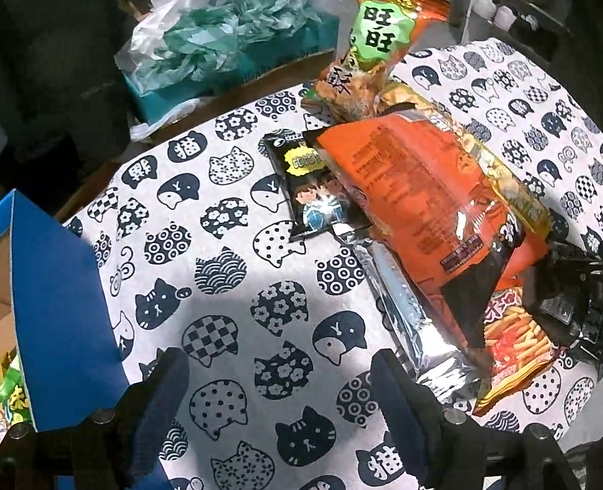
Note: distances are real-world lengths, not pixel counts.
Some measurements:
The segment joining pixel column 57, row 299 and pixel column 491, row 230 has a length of 26.6 centimeters.
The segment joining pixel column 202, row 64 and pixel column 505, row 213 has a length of 35.4 centimeters.
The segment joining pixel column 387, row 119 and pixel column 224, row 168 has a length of 15.3 centimeters.
